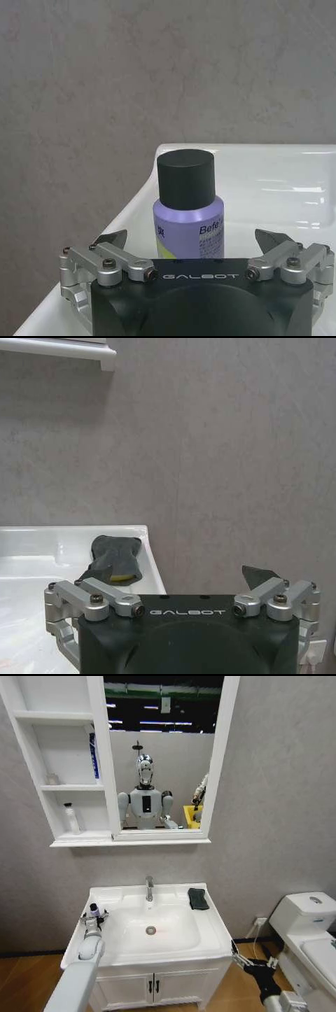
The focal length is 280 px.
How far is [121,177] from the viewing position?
412 mm

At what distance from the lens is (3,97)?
1.379 feet

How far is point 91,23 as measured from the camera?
343 mm

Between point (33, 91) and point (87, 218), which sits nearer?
point (33, 91)

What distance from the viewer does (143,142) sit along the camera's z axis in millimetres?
381

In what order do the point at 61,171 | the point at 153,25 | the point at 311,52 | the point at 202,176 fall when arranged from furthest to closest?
the point at 61,171 → the point at 153,25 → the point at 311,52 → the point at 202,176

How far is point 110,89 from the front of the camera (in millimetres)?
367

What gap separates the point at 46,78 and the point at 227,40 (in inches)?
9.87

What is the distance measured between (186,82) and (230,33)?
0.07 meters

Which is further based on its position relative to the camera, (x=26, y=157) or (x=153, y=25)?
(x=26, y=157)

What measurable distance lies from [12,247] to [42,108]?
30.7 centimetres

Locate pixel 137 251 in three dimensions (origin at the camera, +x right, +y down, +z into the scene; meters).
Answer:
(-0.027, 0.074, 0.244)

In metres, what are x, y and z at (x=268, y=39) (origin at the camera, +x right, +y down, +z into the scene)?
(0.109, -0.139, 0.294)

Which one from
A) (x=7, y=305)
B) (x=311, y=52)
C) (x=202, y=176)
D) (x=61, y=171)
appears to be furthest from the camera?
(x=7, y=305)

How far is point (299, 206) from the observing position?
287mm

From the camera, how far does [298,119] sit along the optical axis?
31.4cm

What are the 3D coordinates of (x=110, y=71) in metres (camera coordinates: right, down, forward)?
(-0.074, -0.125, 0.358)

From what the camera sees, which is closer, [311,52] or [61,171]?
[311,52]

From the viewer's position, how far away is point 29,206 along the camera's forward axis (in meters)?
0.49

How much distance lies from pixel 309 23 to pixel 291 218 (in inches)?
7.98

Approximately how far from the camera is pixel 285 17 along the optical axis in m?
0.28

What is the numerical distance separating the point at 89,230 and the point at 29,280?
8.89 inches

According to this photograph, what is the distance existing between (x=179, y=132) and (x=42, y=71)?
8.26 inches
